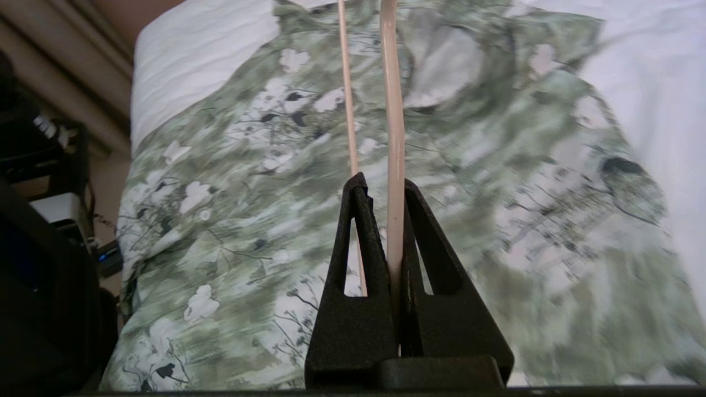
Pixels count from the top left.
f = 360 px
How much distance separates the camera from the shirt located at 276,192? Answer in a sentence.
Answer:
From the viewpoint of this photo, the shirt located at 276,192 is 40.0 centimeters away.
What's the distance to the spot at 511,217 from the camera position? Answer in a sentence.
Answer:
The spot at 511,217 is at a depth of 29.8 centimeters.
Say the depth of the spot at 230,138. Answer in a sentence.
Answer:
The camera depth at the spot at 230,138 is 48.1 centimeters.
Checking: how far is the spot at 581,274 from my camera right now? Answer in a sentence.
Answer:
From the lens, the spot at 581,274 is about 25.7 centimeters away.
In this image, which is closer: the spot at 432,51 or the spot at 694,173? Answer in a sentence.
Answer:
In the comparison between the spot at 432,51 and the spot at 694,173, the closer to the camera is the spot at 694,173.
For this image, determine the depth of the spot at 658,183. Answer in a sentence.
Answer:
The distance from the camera to the spot at 658,183 is 27.4 centimeters.
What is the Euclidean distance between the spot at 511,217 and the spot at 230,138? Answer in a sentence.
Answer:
Measured point to point, the spot at 511,217 and the spot at 230,138 are 36.8 centimeters apart.
